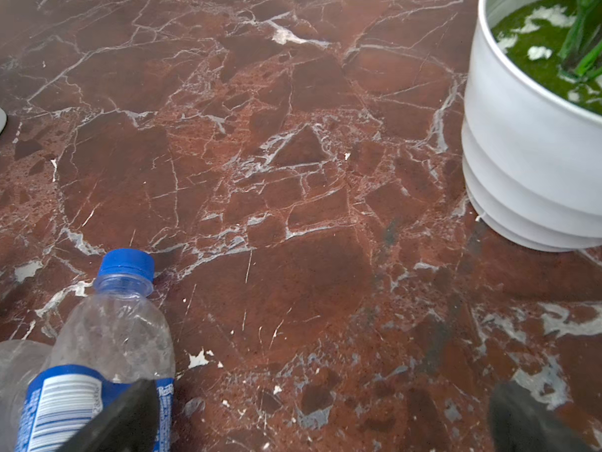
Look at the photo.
Tell me the distance from the viewpoint to the white flowerpot. [centimetres] No need to be exact. Number only. -> 13
the depth at the blue-capped bottle? [centimetres] No need to be exact. Number only. -> 18
Which way must you shift to be aligned with the white flowerpot: left or right? -> right
Quick one: in the hand's frame, is the white flowerpot up or down from the tool line, and how far? [centimetres] No need to be exact. Number only. Count down as positive. -> -4
The blue-capped bottle, relative to the gripper: left side or right side? -> left
